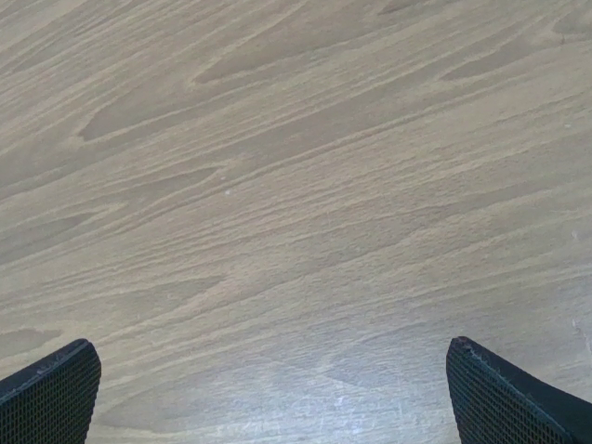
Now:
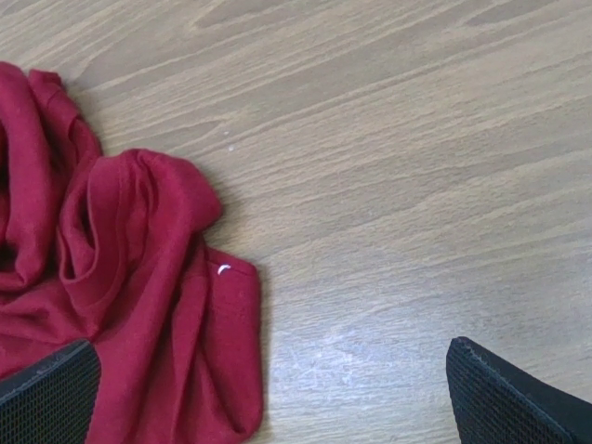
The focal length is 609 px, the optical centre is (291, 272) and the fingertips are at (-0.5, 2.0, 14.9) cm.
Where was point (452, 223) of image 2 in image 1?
[433, 257]
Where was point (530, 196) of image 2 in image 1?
[503, 231]
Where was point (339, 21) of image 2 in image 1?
[327, 77]
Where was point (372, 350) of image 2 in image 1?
[361, 377]
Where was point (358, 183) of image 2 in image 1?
[346, 222]
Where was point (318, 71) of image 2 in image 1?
[308, 121]
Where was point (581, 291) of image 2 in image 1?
[552, 316]
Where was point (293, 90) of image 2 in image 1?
[285, 139]
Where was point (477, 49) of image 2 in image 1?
[452, 101]
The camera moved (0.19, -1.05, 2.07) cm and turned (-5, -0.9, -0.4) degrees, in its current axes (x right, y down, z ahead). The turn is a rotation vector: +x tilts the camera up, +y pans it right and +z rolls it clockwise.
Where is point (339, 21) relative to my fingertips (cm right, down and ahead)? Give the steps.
In image 1: (327, 77)
Lens distortion: small
Corrected for the turn = (327, 77) rotated by (5, 0.9, 0.4) degrees = (340, 17)
Parallax in y = 17 - 21 = -4 px, too small to triangulate
Depth ≈ 32.8 cm
Right of the camera = (x - centre x) · depth / focal length = (339 - 291) · 32.8 / 609 = 2.6 cm
Down from the camera = (y - centre y) · depth / focal length = (21 - 272) · 32.8 / 609 = -13.5 cm
From the fingertips = (right, down, depth) - fingertips = (2.6, -13.5, 32.8) - (-0.5, 2.0, 14.9) = (3.1, -15.5, 17.9) cm
Would closing now pinch that exact spot? no
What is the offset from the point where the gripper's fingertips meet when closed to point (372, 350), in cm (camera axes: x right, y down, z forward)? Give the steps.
In image 1: (361, 377)
Lens distortion: small
Corrected for the turn = (361, 377) rotated by (5, 0.9, 0.4) degrees = (369, 324)
Parallax in y = 324 - 350 = -26 px
Pixels from centre = 324 - 272 = 52 px
Depth = (focal length · move down - pixels from centre · move ahead) / parallax = (609 · (-1.05) - 52 · 2.07) / (-26) = (-639.45 - 107.64) / (-26) = -747.09 / (-26) = 28.7 cm
Right of the camera = (x - centre x) · depth / focal length = (372 - 291) · 28.7 / 609 = 3.8 cm
Down from the camera = (y - centre y) · depth / focal length = (350 - 272) · 28.7 / 609 = 3.7 cm
From the fingertips = (right, down, depth) - fingertips = (3.8, 3.7, 28.7) - (-0.5, 2.0, 14.9) = (4.3, 1.7, 13.8) cm
Would closing now pinch that exact spot? no
